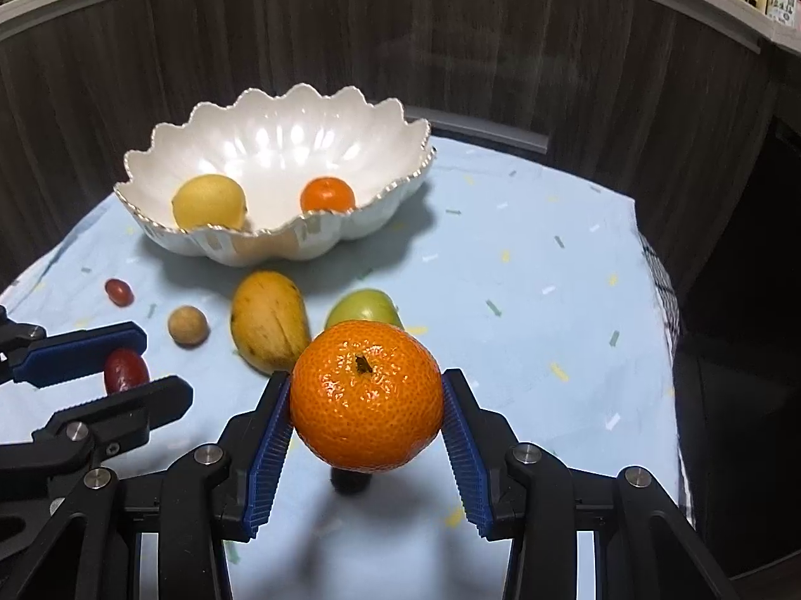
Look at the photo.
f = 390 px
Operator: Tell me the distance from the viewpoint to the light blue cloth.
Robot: About 22.9 centimetres
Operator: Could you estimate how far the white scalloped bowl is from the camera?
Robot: About 42.1 centimetres
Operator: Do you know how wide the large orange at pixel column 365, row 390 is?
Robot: About 4.2 centimetres
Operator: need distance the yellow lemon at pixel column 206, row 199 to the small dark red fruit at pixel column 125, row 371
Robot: About 18.0 centimetres
